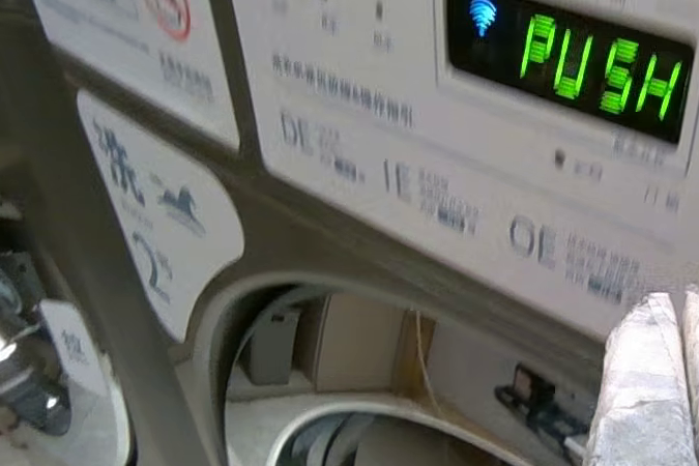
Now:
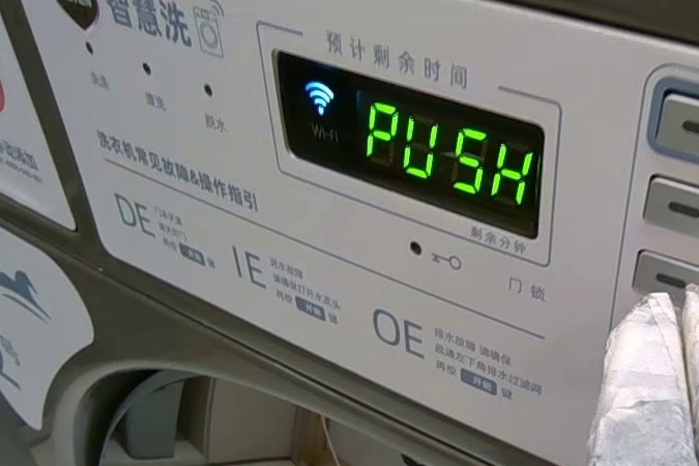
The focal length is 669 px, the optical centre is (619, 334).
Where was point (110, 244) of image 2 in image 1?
[269, 162]
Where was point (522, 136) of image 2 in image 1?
[673, 48]
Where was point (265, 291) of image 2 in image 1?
[410, 203]
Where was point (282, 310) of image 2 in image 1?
[424, 221]
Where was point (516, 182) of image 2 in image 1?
[661, 96]
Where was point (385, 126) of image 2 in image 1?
[542, 41]
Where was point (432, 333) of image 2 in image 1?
[565, 242]
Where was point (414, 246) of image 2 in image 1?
[558, 157]
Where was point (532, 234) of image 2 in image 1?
[673, 145]
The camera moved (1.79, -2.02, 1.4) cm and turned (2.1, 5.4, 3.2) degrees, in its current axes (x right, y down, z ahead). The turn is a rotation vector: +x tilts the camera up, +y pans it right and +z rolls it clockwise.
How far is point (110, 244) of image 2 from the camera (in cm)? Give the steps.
In image 1: (269, 162)
Lens distortion: small
Without the rotation = (269, 162) rotated by (-2.1, -5.4, -3.2) degrees = (179, 201)
Disparity in x = 179 − 110 = 69 px
Pixels from centre = 179 − 619 = -440 px
Depth = (focal length × move right − pixels from centre × move ahead) ÷ disparity = (669 × 1.79 − (-440) × 1.4) ÷ 69 = (1197.51 − (-616)) ÷ 69 = 1813.51 ÷ 69 = 26.3 cm
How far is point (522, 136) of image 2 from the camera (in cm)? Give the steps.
In image 1: (673, 48)
Lens distortion: small
Without the rotation = (673, 48) rotated by (-2.1, -5.4, -3.2) degrees = (594, 76)
Disparity in x = 594 − 522 = 72 px
Pixels from centre = 594 − 619 = -25 px
Depth = (focal length × move right − pixels from centre × move ahead) ÷ disparity = (669 × 1.79 − (-25) × 1.4) ÷ 72 = (1197.51 − (-35)) ÷ 72 = 1232.51 ÷ 72 = 17.1 cm
